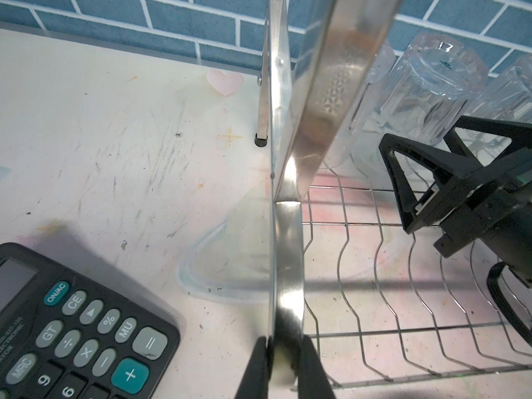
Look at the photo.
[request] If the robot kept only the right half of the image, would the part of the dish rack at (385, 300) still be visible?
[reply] yes
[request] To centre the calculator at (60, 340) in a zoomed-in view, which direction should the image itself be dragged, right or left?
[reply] right
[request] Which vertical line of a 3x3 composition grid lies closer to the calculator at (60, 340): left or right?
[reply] left
